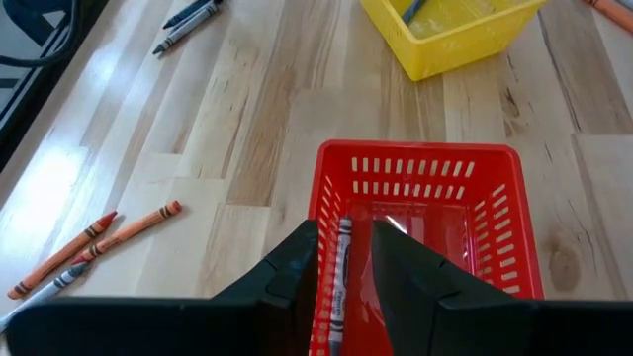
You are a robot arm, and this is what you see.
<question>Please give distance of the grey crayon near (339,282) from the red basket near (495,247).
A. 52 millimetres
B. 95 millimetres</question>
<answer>B</answer>
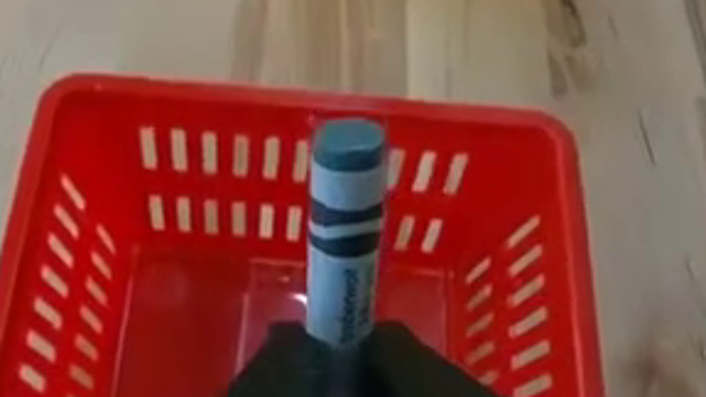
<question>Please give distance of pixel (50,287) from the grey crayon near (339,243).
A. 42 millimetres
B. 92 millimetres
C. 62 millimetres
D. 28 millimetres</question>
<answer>B</answer>
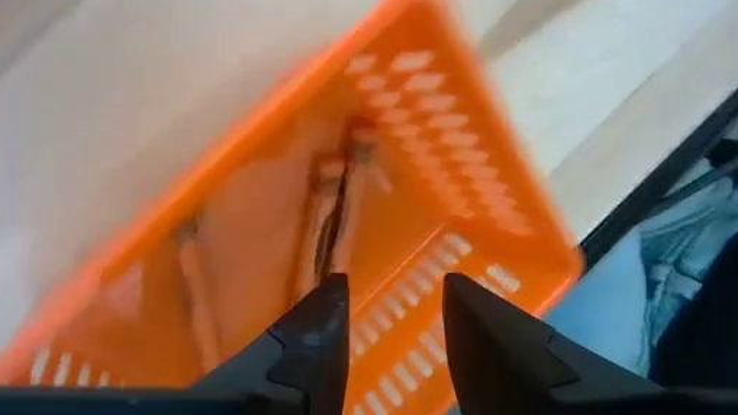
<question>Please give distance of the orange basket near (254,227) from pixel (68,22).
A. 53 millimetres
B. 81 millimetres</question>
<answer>B</answer>
